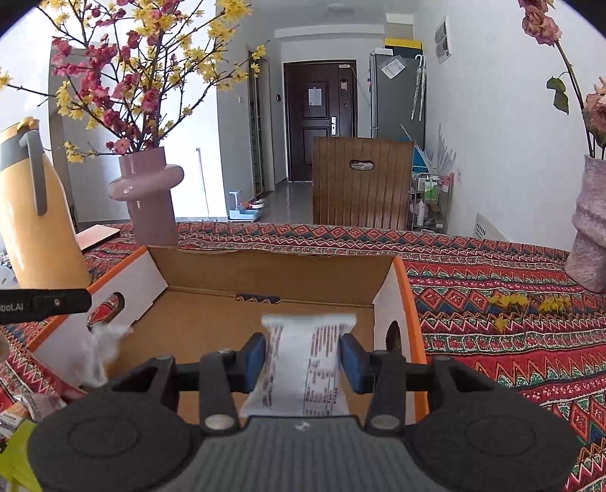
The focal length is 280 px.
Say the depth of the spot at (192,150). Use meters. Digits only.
2.500
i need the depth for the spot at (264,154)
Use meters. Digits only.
3.583
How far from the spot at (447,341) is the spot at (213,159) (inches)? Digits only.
109.2
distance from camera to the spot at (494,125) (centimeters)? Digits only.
95.2
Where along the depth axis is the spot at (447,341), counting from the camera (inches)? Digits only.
10.5
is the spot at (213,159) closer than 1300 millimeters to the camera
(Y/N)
N
